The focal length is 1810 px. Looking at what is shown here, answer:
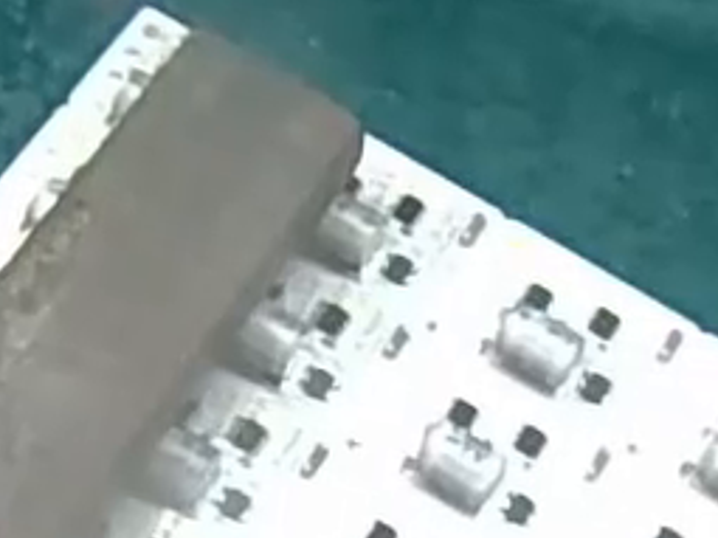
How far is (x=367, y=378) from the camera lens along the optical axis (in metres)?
0.314

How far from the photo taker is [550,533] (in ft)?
0.998

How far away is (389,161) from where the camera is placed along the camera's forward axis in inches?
13.03

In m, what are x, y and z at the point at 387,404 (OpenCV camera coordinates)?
(0.005, 0.023, 0.312)

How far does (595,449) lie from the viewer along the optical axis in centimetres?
31.0

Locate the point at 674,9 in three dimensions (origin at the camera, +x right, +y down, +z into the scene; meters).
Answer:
(0.061, -0.050, 0.348)

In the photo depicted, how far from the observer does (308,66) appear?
0.336 metres

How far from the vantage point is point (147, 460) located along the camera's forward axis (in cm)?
29.3

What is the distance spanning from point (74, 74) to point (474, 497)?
0.362 ft

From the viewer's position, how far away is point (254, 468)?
0.306 m

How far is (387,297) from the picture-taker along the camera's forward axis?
32.0 centimetres

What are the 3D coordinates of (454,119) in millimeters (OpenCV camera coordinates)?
(18, -28, 335)

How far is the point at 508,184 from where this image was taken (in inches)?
13.00
